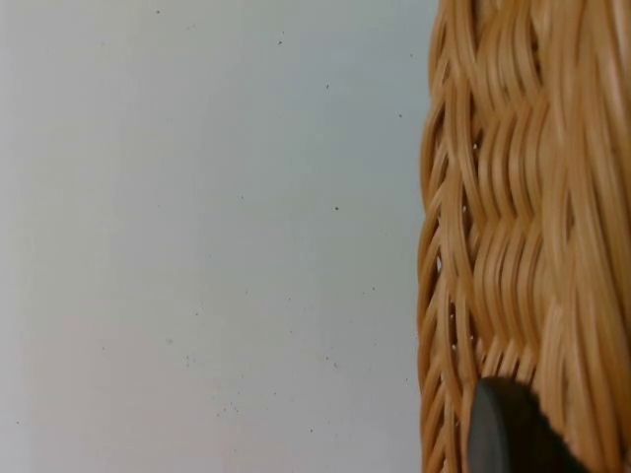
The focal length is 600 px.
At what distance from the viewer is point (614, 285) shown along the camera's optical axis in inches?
3.68

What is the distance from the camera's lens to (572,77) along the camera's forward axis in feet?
0.327

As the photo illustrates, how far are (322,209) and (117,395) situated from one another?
13.3 centimetres

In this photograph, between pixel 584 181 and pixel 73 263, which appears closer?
pixel 584 181

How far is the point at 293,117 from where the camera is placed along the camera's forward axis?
0.313m

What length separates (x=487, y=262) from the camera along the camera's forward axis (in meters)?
0.128

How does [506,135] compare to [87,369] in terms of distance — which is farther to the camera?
[87,369]

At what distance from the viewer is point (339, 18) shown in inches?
12.81

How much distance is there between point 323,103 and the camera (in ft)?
1.047

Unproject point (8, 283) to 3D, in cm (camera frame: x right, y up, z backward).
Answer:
(-13.4, -1.5, -26.3)

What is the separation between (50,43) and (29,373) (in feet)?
0.484

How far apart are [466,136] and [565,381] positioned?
0.059m

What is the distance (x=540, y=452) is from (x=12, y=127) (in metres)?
0.259

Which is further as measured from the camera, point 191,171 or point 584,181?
point 191,171

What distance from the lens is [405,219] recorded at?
33.1 cm

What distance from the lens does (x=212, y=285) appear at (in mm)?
294

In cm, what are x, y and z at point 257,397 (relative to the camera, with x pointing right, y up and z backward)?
(-3.0, -7.4, -29.8)
